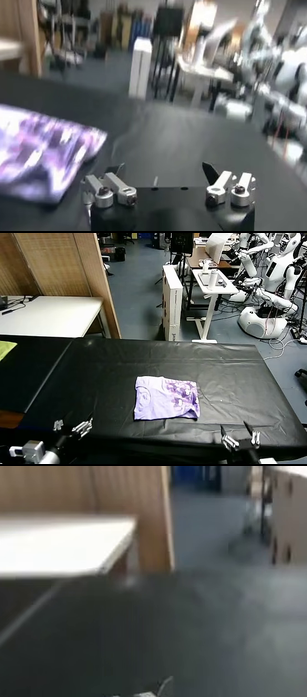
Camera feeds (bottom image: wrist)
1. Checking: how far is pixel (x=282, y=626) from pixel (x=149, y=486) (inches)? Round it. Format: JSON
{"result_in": 33}
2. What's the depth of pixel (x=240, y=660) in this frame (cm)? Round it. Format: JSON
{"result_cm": 42}
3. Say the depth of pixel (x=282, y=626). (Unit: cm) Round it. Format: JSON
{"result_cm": 48}
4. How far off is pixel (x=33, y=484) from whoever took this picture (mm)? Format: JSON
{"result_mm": 1539}
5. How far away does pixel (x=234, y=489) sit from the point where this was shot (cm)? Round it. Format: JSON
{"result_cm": 610}
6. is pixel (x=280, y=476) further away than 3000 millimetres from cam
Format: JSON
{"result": false}
